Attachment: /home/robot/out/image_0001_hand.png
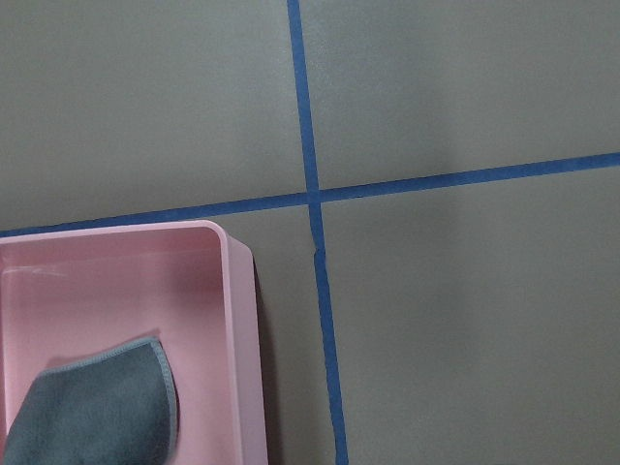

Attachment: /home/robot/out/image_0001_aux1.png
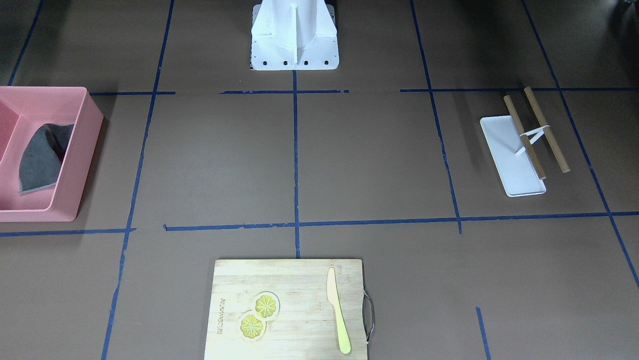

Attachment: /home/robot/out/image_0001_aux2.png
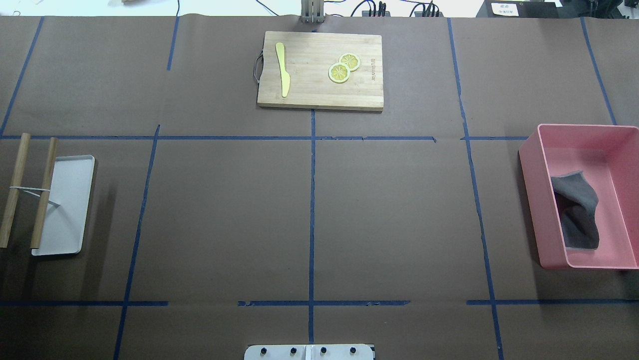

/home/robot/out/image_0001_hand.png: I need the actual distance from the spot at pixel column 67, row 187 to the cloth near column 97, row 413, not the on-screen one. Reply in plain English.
approx 190 mm
